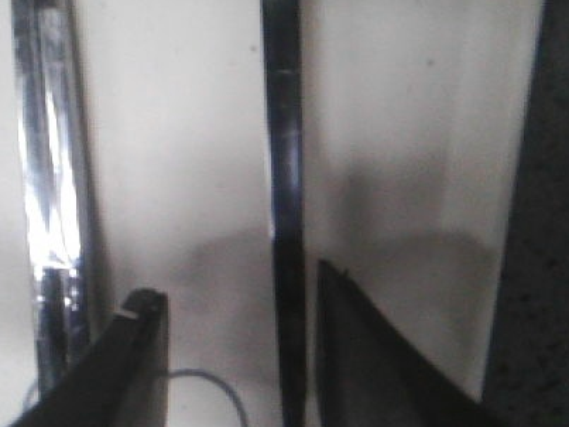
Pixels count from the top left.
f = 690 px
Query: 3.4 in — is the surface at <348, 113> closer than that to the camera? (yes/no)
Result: No.
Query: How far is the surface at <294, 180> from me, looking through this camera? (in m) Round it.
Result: Approx. 0.13 m.
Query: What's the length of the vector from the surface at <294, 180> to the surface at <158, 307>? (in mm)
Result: Approx. 39 mm.
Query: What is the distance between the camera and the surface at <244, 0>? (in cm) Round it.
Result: Approx. 13 cm.
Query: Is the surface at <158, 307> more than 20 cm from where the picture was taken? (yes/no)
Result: No.
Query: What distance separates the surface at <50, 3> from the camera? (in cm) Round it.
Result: Approx. 13 cm.
